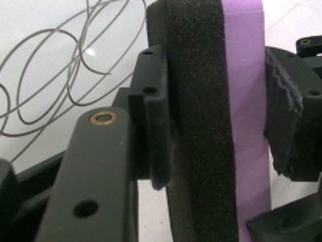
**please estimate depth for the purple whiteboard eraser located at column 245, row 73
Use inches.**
About 4.0 in.

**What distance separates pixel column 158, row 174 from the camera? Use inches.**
Close to 3.4 in.

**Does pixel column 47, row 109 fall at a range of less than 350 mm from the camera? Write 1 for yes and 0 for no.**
1

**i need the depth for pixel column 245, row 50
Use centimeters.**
10.0 cm, roughly.

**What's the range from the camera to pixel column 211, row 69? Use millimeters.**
The camera is 99 mm from pixel column 211, row 69.

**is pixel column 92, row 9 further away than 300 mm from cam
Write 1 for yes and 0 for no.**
0

